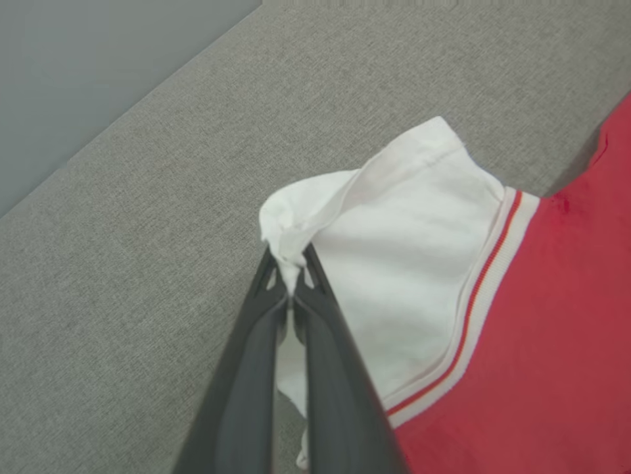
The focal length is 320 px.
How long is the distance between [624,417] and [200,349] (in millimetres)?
193

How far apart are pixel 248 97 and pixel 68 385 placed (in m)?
0.203

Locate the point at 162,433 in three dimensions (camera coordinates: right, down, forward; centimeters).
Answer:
(-7.6, 9.8, 15.2)

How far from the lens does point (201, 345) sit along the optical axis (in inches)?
6.38

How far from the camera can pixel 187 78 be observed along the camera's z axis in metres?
0.222

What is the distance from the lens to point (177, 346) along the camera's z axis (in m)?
0.162

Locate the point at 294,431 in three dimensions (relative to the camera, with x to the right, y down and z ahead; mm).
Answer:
(-9, 88, 146)

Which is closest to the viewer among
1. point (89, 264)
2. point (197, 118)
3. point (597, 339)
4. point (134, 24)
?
point (597, 339)

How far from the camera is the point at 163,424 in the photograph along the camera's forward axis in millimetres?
153

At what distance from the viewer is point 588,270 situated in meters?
0.163

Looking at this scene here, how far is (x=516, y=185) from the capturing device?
0.180 metres

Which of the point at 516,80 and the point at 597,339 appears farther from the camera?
the point at 516,80

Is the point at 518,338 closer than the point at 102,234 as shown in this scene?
Yes

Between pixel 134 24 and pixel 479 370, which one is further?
pixel 134 24

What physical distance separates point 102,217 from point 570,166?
0.889ft

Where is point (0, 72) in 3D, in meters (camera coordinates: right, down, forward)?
(-0.338, -0.177, 0.289)

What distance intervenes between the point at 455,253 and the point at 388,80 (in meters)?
0.114

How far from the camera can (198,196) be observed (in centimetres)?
18.5

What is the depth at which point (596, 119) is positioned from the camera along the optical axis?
0.622 feet

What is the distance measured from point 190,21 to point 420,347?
47.2cm

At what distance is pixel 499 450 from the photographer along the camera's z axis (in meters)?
0.151

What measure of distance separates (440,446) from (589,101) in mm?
204

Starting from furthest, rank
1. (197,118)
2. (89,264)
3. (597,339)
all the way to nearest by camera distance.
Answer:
(197,118) → (89,264) → (597,339)
